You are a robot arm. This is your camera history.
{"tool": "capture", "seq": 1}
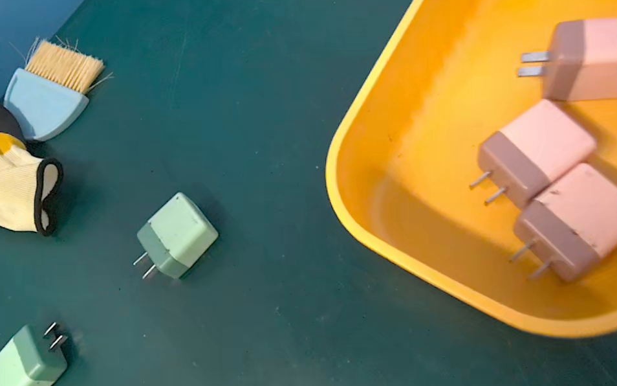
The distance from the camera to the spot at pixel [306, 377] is 10.5 inches.
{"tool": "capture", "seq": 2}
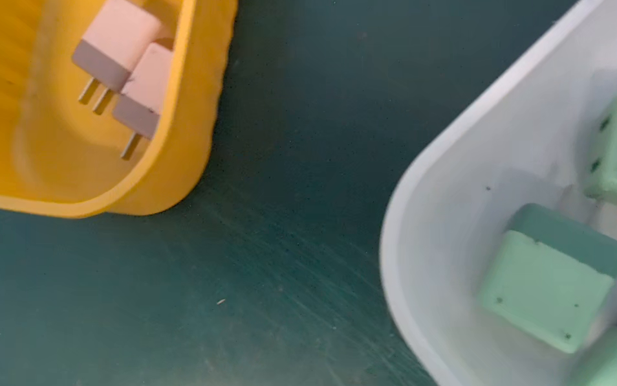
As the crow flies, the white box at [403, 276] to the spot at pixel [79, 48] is 8.7 inches.
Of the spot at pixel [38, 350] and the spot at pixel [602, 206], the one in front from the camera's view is the spot at pixel [602, 206].
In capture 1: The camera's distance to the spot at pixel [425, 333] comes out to 10.2 inches.
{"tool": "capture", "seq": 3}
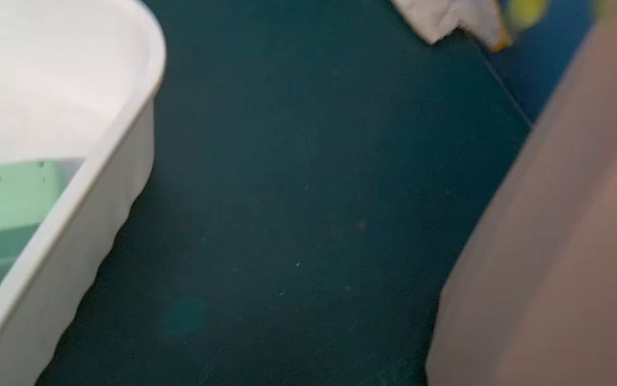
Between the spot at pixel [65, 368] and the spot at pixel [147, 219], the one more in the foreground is the spot at pixel [65, 368].
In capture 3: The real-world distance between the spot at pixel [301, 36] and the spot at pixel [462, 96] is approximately 4.8 inches.
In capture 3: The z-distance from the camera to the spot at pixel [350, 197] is 9.8 inches.
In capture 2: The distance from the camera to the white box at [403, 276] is 6.3 inches.
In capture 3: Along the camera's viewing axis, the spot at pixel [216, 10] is 12.7 inches out.
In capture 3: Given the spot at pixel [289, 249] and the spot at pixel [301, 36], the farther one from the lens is the spot at pixel [301, 36].
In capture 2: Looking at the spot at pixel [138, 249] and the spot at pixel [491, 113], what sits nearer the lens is the spot at pixel [491, 113].
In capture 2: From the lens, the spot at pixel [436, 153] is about 6.5 inches away.
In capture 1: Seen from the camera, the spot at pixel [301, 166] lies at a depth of 13.2 inches.
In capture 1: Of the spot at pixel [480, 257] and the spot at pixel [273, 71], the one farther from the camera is the spot at pixel [273, 71].
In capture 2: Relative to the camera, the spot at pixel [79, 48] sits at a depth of 10.1 inches.
